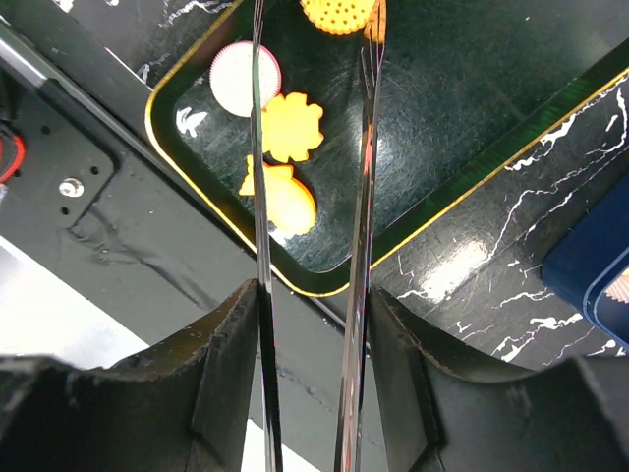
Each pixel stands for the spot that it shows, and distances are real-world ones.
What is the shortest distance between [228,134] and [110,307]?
168mm

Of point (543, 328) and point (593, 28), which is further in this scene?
point (543, 328)

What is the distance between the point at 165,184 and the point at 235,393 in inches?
8.35

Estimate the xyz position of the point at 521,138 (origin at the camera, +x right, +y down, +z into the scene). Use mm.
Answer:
(134, -67, 252)

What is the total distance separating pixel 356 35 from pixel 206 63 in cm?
9.7

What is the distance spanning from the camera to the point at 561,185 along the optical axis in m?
0.27

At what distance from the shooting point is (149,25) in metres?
0.25

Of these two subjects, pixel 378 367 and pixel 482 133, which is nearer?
pixel 378 367

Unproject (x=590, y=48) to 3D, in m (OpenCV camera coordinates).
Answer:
(0.173, -0.122, 0.242)

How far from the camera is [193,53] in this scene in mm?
231

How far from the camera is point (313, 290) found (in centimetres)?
28.1

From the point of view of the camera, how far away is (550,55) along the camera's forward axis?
244 mm

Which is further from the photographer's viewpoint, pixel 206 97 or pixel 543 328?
pixel 543 328

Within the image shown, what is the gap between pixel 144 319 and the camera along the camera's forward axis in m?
0.31

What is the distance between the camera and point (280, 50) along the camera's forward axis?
246 mm

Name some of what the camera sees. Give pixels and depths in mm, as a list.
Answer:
- tray (443, 147): 263 mm

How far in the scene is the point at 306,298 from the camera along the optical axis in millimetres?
305

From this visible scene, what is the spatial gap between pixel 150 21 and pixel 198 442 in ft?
0.86
